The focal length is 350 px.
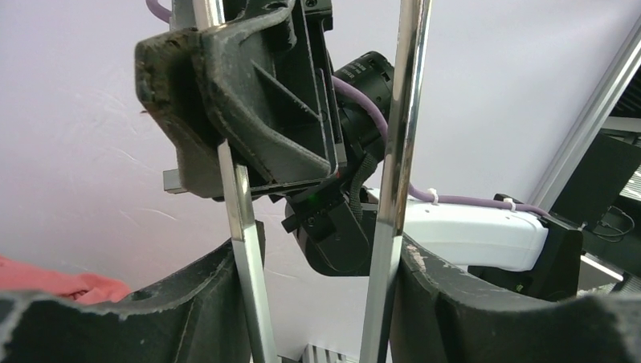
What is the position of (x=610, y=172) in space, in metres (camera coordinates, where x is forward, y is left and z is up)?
(0.758, -0.648, 0.021)

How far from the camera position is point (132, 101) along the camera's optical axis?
0.587 m

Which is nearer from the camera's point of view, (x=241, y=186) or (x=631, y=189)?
(x=241, y=186)

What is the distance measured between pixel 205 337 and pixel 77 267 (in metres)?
0.729

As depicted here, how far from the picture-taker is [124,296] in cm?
57.5

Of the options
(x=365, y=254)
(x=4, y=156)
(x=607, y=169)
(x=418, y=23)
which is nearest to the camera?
(x=418, y=23)

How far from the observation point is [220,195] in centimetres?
12.8

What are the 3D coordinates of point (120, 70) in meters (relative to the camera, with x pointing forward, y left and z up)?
(0.573, 0.330, 0.183)

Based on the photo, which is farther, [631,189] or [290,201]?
[631,189]

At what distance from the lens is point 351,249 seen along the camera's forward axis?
243mm

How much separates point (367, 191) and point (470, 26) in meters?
0.481

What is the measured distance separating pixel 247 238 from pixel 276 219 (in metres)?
0.565

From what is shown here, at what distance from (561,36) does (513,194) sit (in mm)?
307

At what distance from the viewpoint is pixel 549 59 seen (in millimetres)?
635

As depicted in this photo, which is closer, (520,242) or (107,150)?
(520,242)

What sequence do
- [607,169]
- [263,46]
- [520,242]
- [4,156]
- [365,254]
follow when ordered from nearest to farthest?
[263,46], [365,254], [520,242], [4,156], [607,169]

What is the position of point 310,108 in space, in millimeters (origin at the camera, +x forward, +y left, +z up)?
(136, 4, 28)

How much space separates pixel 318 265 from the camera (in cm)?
25.1

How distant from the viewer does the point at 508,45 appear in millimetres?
622

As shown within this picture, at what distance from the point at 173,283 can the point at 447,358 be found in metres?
0.063

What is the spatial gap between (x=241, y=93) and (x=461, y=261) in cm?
28.9

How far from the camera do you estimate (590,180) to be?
0.770 meters

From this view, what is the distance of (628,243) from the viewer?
3352 millimetres
